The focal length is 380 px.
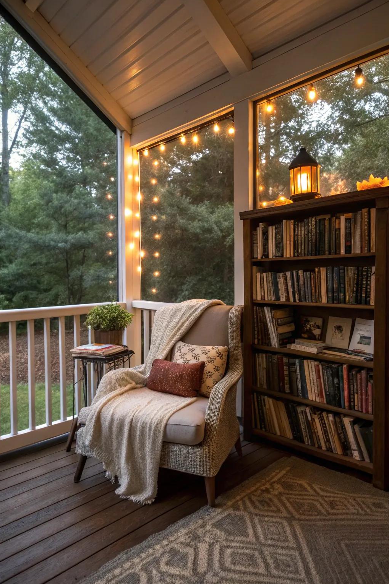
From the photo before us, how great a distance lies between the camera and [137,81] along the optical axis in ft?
10.6

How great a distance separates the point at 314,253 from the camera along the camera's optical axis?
2341 mm

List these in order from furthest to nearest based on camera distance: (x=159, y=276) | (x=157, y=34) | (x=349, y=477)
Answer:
1. (x=159, y=276)
2. (x=157, y=34)
3. (x=349, y=477)

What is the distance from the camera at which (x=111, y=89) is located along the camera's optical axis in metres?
3.40

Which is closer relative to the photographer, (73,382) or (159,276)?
(73,382)

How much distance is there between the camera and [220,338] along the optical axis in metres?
2.53

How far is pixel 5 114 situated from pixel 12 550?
2.83m

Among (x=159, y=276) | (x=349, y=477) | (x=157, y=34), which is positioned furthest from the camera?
(x=159, y=276)

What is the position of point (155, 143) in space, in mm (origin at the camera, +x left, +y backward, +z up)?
(357, -3536, 1362)

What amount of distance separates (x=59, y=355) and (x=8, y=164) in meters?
1.49

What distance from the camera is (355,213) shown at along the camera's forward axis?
2143 millimetres

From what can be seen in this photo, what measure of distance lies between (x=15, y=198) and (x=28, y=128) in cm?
58

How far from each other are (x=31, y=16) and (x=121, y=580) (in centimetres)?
358

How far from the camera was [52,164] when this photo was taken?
3139 mm

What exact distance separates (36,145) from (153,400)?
2.22m

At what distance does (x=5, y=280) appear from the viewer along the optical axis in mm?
2894

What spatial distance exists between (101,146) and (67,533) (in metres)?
3.01

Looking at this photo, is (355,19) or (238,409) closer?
(355,19)

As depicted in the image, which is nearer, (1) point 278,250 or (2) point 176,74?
(1) point 278,250

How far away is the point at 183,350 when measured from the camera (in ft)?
8.36

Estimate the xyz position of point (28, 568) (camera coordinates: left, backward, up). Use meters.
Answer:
(0.67, -1.56, -1.12)

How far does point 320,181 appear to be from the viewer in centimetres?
249

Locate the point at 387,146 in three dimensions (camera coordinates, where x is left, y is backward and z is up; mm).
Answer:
(-1102, -2192, 829)
